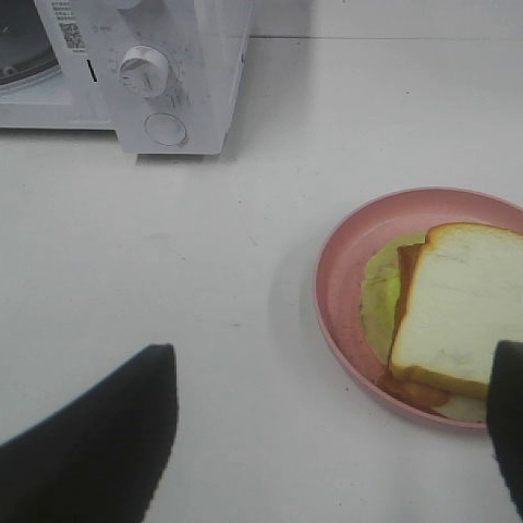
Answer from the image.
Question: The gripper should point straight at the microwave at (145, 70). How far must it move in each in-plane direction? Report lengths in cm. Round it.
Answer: Adjust 14 cm to the left and 4 cm up.

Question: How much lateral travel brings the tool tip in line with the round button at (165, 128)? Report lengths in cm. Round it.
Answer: 14 cm to the left to line up with the round button at (165, 128).

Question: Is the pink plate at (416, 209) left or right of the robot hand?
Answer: Right, no doubt.

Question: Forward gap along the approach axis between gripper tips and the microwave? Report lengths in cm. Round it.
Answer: 35 cm.

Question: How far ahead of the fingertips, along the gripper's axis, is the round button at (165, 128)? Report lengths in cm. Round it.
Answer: About 39 cm.

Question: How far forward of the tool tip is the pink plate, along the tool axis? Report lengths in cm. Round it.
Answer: 34 cm in the pointing direction.

